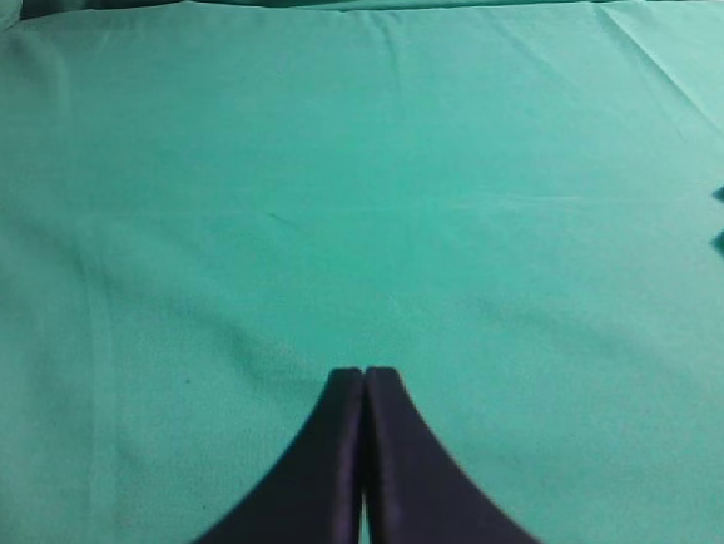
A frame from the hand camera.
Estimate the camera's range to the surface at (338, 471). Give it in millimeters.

The depth is 82 mm.

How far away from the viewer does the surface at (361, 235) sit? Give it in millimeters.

That's 364 mm.

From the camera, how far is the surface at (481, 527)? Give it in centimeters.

Around 7.0 cm.

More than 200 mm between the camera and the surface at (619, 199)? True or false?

true

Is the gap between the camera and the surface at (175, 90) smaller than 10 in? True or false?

false

